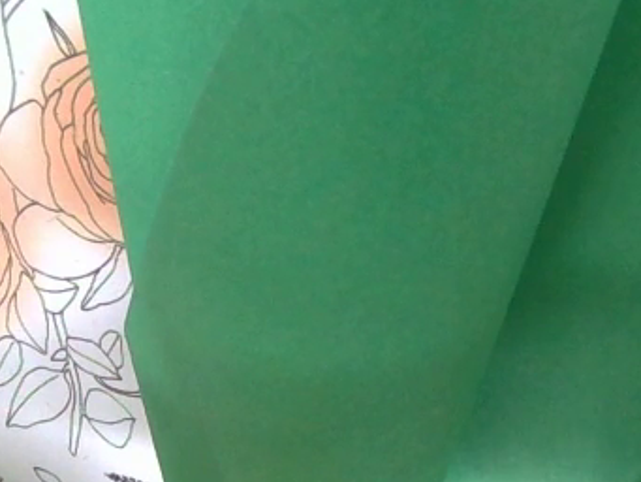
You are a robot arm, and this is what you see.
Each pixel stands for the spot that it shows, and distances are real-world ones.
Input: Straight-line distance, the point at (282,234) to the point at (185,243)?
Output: 0.5in
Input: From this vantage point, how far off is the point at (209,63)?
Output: 3.3in
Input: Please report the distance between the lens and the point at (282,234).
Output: 3.2in
